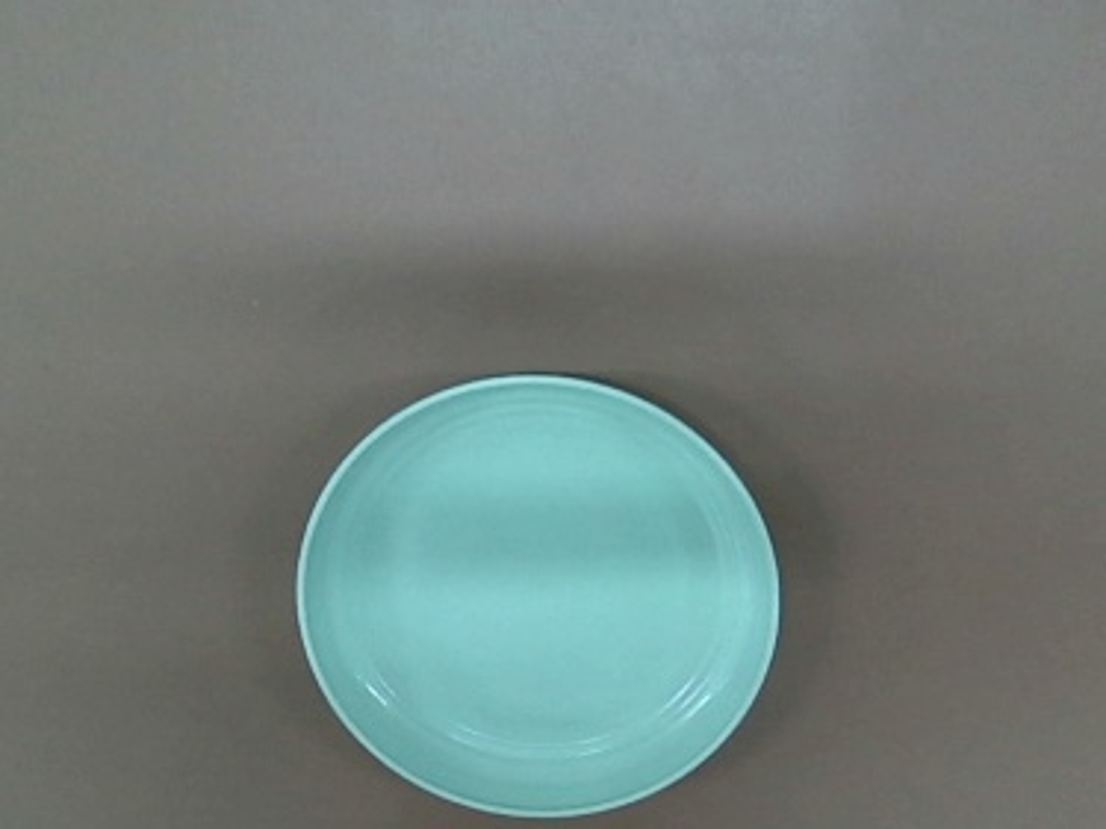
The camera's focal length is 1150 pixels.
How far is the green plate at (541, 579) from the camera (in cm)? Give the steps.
Physical size ~ 19.7 cm
Edge pixels: (299, 595), (777, 595)
Size in the image = 777 - 299 = 478 px
Distance from the camera = focal length * physical size / size in the image = 1150 * 19.7 / 478 = 47.4 cm
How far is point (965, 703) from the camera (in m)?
0.509
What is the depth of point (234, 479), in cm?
48.0
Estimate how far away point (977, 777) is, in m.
0.520
